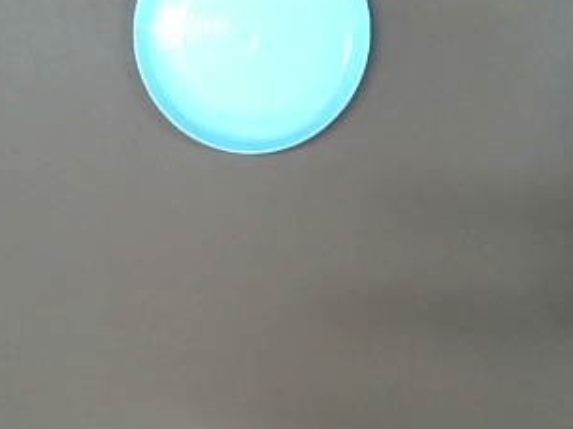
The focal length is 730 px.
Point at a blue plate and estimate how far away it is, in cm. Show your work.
Location: (253, 31)
Edge pixels: (134, 32), (370, 32)
Size in pixels = 370 - 134 = 236 px
Actual size: about 18.5 cm
Distance = focal length * actual size / size in pixels = 730 * 18.5 / 236 = 57.2 cm
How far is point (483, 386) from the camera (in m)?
0.632
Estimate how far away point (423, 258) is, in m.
0.615
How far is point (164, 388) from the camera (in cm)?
64.9
